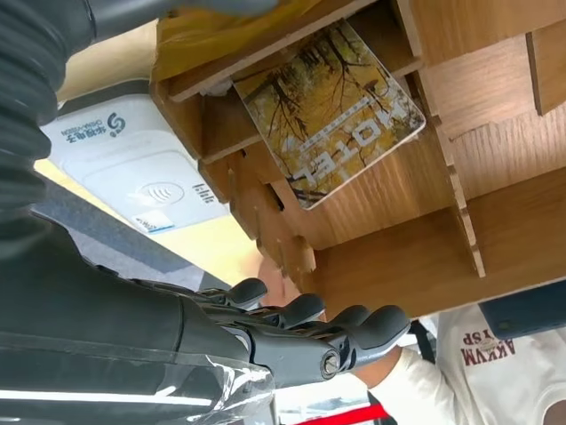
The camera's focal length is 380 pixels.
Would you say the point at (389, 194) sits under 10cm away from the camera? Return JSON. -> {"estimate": false}
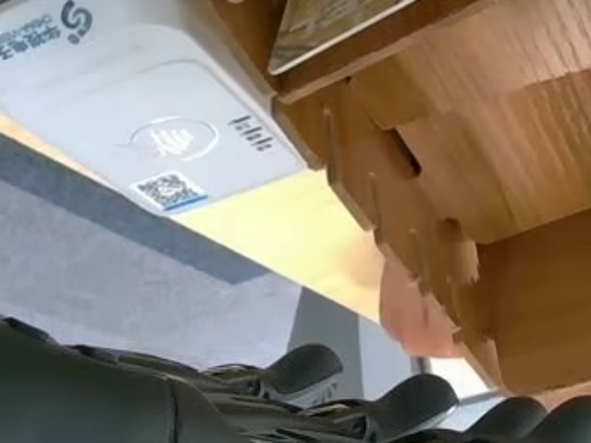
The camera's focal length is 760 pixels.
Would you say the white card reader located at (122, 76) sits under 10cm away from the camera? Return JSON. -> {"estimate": false}
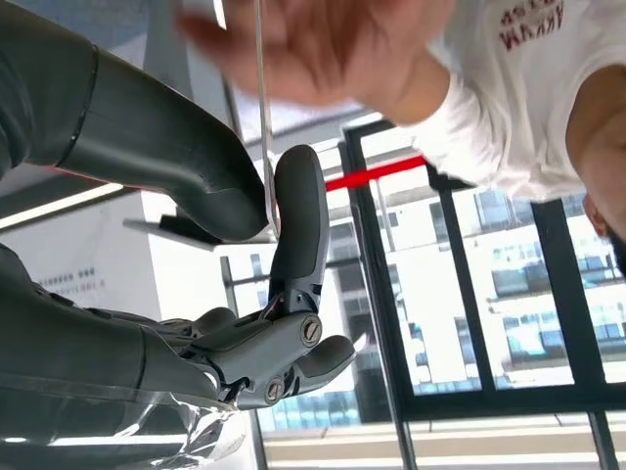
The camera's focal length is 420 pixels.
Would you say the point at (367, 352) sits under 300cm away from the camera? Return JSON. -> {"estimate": false}
